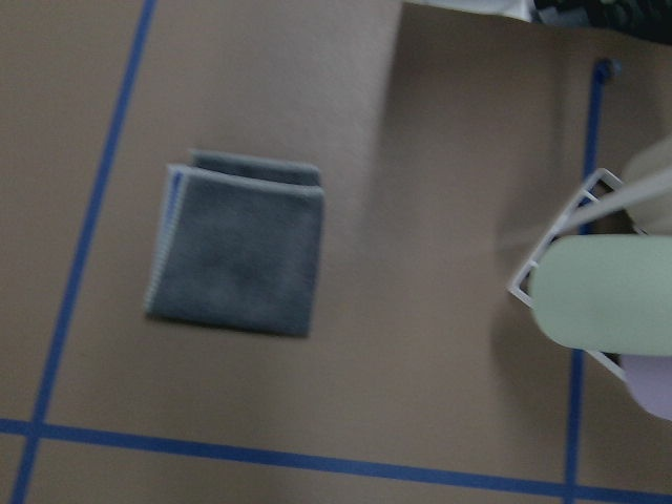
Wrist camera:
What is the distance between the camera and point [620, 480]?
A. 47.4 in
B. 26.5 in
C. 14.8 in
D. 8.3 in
C
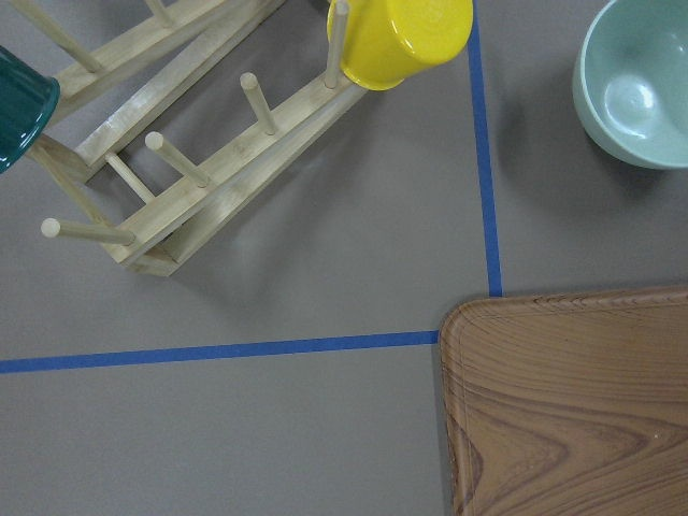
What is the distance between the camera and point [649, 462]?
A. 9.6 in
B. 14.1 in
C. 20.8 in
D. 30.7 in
B
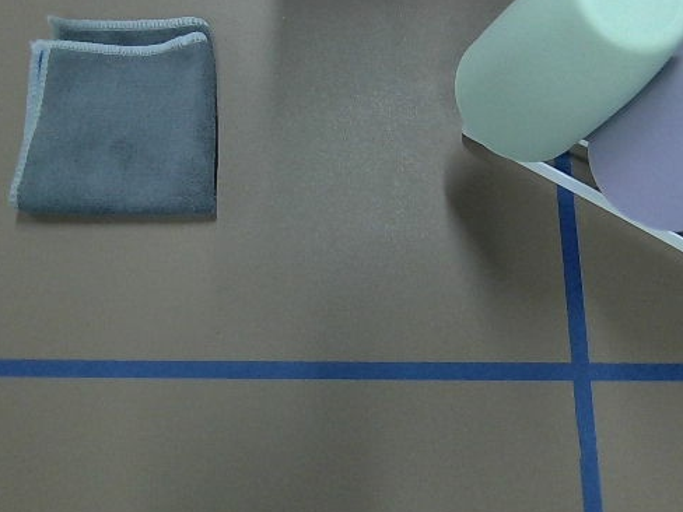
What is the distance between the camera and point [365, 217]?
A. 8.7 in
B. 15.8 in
B
